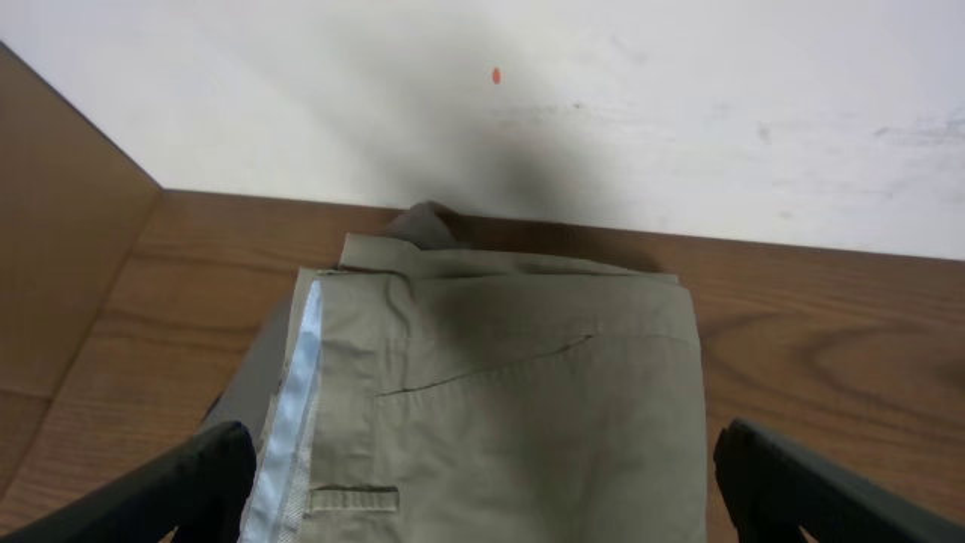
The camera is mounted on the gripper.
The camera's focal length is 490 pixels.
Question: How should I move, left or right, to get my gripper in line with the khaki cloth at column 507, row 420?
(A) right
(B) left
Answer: (A)

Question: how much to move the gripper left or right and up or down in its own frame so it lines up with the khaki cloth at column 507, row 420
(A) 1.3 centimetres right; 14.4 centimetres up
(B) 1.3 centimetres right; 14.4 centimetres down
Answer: (B)

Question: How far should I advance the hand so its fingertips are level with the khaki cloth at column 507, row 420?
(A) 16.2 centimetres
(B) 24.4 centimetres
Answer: (A)

